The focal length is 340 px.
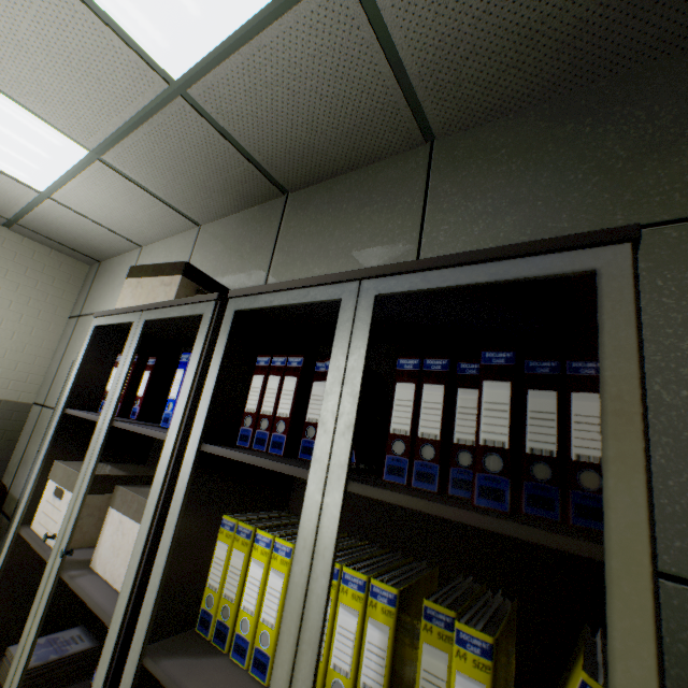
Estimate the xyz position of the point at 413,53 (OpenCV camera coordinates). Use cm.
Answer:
(27, -115, 136)

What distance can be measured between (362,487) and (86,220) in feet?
12.0

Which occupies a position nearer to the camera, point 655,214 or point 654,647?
point 654,647

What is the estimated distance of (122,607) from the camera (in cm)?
99

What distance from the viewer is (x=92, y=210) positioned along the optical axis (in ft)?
9.61

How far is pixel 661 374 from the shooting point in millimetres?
971

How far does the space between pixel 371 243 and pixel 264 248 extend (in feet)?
2.75

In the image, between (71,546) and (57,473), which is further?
(57,473)

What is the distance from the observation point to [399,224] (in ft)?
5.52

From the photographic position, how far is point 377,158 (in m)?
1.89

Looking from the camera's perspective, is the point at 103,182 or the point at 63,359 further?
the point at 63,359

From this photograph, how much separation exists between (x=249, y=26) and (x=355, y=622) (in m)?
2.05

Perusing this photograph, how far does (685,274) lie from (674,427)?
1.49ft

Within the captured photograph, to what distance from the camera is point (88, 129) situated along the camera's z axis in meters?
2.05

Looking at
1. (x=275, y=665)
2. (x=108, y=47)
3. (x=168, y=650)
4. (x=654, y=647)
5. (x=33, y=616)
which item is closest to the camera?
(x=654, y=647)

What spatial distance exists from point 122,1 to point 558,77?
1752 millimetres

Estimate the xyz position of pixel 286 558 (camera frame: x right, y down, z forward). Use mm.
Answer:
(-161, 599, 960)

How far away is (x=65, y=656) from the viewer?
1.45 meters

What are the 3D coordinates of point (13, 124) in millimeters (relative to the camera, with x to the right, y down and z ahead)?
(-2031, -1351, 2113)

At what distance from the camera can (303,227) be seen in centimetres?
210

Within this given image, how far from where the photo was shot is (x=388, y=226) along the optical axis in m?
1.72

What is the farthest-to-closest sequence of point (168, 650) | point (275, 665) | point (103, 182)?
point (103, 182), point (168, 650), point (275, 665)

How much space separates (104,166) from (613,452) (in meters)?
3.06
